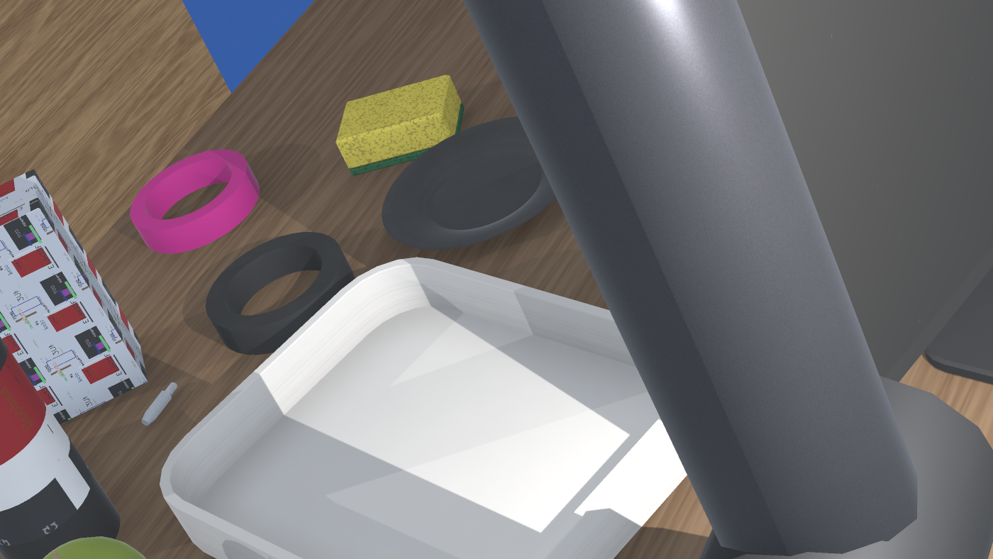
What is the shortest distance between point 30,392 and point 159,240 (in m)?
0.326

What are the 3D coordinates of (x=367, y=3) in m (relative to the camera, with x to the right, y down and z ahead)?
(-0.116, -0.247, 1.720)

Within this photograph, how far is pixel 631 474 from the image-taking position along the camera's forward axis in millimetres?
1063

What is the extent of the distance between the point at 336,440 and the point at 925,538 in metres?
0.568

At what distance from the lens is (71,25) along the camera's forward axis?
2956 millimetres

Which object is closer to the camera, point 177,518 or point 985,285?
point 985,285

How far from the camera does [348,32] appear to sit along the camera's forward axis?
5.537 ft

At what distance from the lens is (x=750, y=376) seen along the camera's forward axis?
0.670 meters

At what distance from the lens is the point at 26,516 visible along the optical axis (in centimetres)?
119.6

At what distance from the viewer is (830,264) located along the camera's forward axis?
26.84 inches

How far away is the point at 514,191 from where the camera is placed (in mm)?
1385

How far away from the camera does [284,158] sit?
1554mm

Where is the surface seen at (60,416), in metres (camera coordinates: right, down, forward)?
(-0.310, 0.097, 1.368)

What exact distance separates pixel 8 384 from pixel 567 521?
1.188ft

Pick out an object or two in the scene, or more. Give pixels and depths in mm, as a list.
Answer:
- box [59,307]: 1325 mm

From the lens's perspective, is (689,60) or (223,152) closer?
(689,60)

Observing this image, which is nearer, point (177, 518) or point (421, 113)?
point (177, 518)

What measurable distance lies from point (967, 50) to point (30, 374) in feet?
2.354
